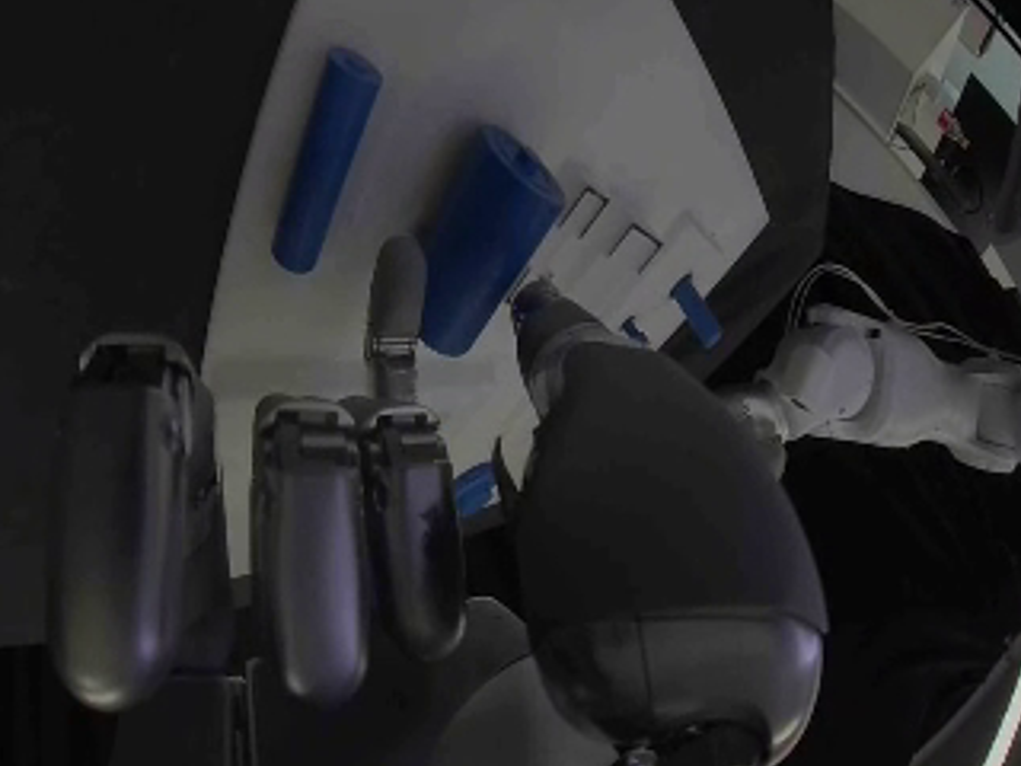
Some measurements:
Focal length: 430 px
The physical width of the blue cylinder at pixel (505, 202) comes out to one inch.
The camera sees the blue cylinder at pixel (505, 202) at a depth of five inches.
